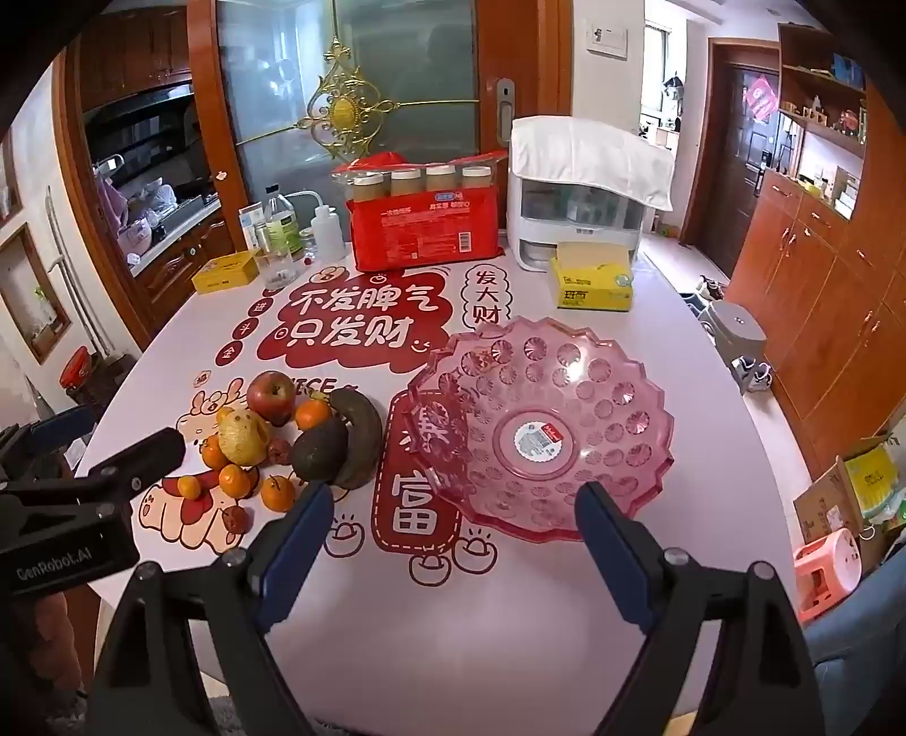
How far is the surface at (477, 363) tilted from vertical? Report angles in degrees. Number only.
43
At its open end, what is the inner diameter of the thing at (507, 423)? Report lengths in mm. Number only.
252
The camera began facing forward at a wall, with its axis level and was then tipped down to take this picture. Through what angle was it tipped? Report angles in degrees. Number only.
45
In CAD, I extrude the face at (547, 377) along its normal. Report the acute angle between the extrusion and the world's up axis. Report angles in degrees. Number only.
34
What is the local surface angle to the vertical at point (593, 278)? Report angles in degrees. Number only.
63
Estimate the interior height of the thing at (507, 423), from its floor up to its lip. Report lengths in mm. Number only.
65
